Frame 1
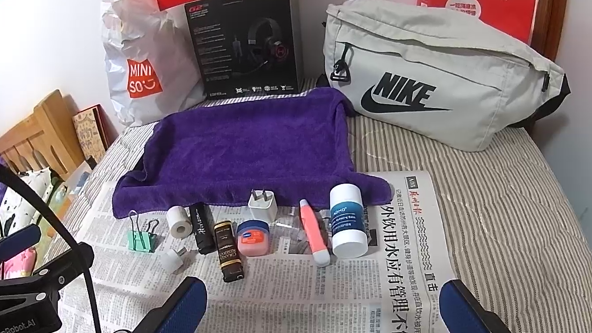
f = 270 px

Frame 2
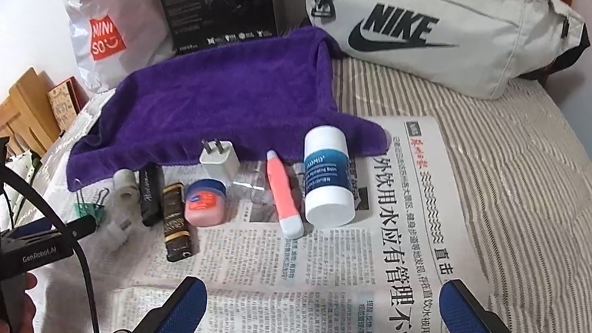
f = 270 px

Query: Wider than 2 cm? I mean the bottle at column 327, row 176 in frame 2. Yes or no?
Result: yes
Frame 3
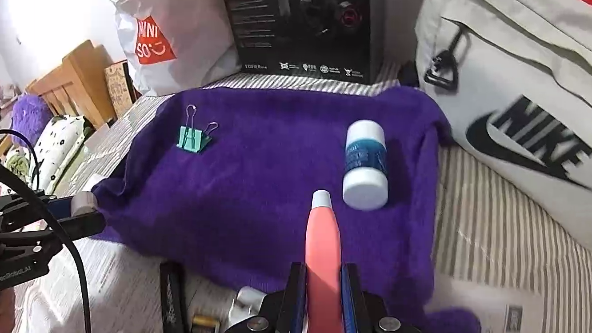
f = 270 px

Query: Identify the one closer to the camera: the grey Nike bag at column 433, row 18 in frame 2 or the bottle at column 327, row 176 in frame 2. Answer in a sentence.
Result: The closer one is the bottle.
